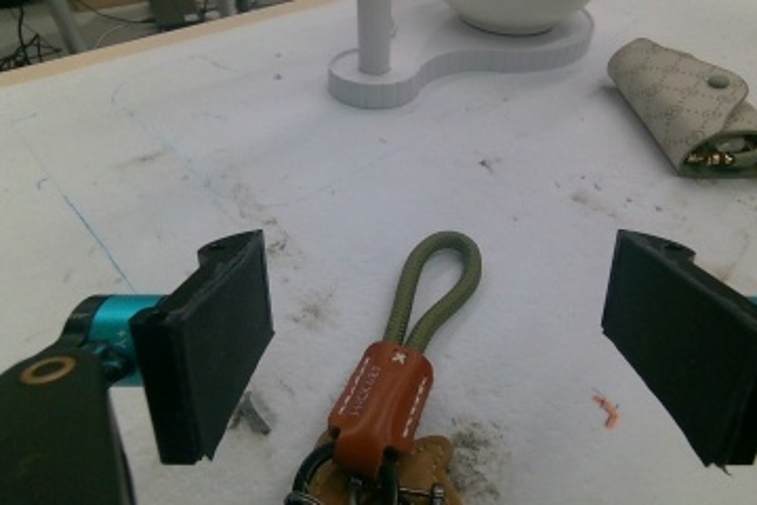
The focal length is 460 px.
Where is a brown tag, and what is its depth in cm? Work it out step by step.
Pixel: (377, 411)
Edge pixels: (357, 472), (397, 346)
Span in the image = sqrt((397 - 357)^2 + (472 - 346)^2) = 132 px
Physical span ≈ 3.9 cm
Distance from the camera = focal length * physical span / span in the image = 460 * 3.9 / 132 = 13.6 cm
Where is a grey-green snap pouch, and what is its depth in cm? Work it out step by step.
Pixel: (720, 142)
Edge pixels: (670, 154), (747, 92)
Span in the image = sqrt((747 - 670)^2 + (154 - 92)^2) = 99 px
Physical span ≈ 5.3 cm
Distance from the camera = focal length * physical span / span in the image = 460 * 5.3 / 99 = 24.6 cm
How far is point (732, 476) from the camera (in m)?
0.136
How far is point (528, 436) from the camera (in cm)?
14.2
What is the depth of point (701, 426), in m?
0.077
